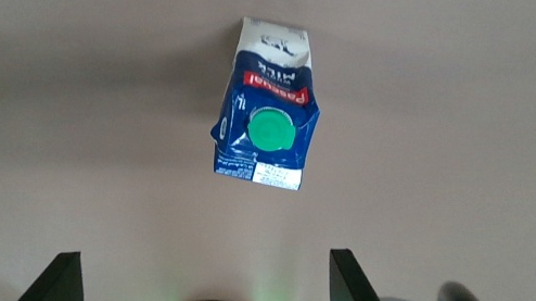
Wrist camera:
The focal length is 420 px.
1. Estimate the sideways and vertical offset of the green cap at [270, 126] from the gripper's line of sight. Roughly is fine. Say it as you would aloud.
Right four centimetres and up two centimetres
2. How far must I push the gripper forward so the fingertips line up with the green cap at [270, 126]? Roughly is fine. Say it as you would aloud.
Sixteen centimetres
